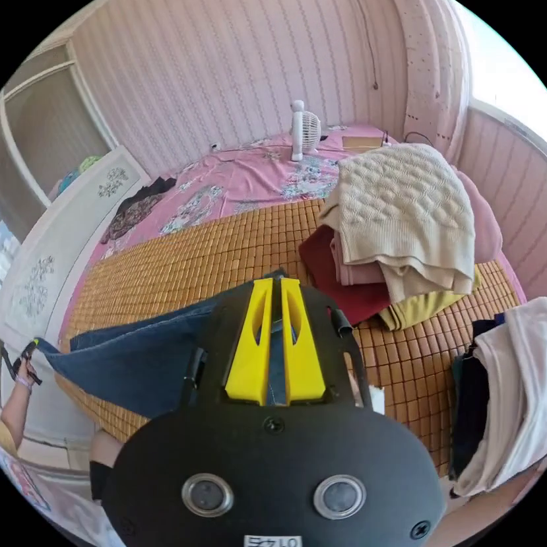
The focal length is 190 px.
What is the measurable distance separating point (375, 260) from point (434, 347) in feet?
0.752

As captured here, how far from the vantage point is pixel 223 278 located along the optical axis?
0.515 meters

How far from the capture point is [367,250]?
0.258 m

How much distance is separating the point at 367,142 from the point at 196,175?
3.848ft

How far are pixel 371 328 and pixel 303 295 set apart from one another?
312 millimetres

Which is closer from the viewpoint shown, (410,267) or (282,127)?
(410,267)

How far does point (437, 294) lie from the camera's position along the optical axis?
0.300 metres

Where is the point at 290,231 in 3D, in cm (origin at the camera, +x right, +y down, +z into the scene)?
(5.2, -13.0, 55.8)

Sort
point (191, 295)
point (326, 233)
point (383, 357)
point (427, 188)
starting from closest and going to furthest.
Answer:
point (427, 188) < point (383, 357) < point (326, 233) < point (191, 295)

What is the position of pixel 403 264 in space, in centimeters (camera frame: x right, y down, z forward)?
(17.9, -1.3, 21.8)

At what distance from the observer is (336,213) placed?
330 millimetres

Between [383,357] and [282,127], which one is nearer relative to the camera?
[383,357]

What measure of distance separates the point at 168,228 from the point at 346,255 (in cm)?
84.0

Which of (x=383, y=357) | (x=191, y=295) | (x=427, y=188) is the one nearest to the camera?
(x=427, y=188)

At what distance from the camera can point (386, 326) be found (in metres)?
0.323

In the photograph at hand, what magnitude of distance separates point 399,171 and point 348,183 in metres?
0.099

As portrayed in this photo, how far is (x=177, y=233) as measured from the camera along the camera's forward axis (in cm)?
74.3

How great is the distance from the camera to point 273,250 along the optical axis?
0.529 metres

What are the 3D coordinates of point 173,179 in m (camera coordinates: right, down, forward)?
(-0.825, -0.780, 1.286)

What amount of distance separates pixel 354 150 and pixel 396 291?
0.981 m

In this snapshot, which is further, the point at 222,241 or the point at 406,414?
the point at 222,241

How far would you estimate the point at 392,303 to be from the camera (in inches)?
9.77

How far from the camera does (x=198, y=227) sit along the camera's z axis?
0.715 metres
